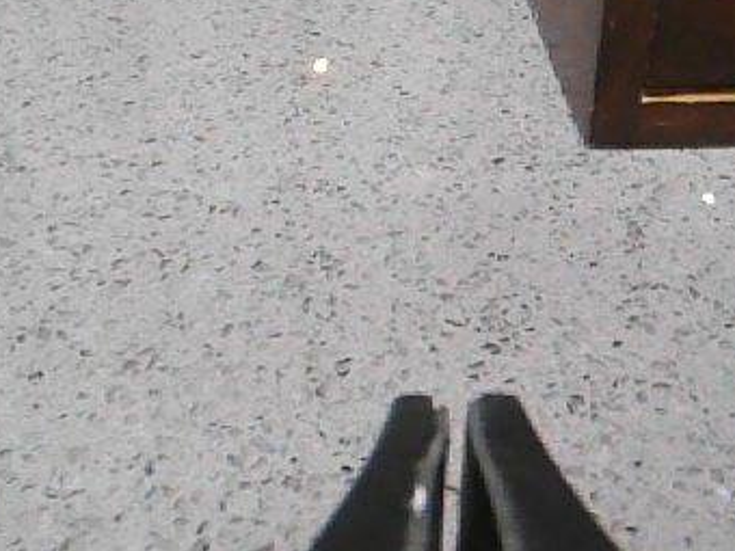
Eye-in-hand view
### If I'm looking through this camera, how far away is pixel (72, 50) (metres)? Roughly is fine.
0.29 metres

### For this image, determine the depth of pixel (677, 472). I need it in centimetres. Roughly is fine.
18 centimetres

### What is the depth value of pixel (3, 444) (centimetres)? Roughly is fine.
19 centimetres

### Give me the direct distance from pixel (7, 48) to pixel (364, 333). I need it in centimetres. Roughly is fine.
15 centimetres

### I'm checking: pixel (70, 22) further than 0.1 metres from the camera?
yes

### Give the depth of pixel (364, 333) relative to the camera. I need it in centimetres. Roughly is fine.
21 centimetres

